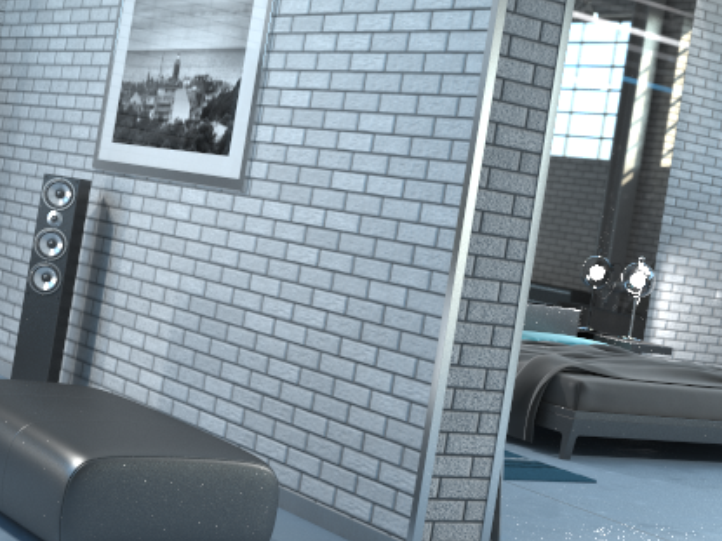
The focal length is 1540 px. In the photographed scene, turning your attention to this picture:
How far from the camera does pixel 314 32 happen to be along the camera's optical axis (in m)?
5.83

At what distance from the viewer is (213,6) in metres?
6.53

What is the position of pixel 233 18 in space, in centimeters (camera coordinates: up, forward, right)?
(103, 636, -52)

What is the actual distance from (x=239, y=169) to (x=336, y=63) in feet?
2.38

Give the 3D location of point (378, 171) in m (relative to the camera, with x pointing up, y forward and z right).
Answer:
(0.34, 5.36, 0.06)

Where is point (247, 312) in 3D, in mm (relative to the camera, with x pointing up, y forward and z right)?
(-158, 6006, -429)

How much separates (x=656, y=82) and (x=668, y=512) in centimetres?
503

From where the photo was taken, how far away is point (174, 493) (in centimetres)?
443

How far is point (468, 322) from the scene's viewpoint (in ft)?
16.3

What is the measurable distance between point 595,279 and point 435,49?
238 inches

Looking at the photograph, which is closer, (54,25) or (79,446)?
(79,446)

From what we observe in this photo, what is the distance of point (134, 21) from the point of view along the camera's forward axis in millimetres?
7169

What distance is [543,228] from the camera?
10663mm

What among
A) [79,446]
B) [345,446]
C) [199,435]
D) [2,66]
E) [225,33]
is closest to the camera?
[79,446]

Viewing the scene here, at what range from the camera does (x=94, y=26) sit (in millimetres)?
7592

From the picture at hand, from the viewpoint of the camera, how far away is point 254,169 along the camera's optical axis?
6.09 meters

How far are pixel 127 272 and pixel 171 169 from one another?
1.85 ft

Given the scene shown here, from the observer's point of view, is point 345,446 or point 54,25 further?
point 54,25

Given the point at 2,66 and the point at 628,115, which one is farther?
the point at 628,115

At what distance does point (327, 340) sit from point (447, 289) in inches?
28.4

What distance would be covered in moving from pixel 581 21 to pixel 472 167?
6035mm

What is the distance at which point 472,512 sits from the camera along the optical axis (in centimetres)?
506

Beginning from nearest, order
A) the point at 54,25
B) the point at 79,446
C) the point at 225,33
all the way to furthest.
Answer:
the point at 79,446
the point at 225,33
the point at 54,25
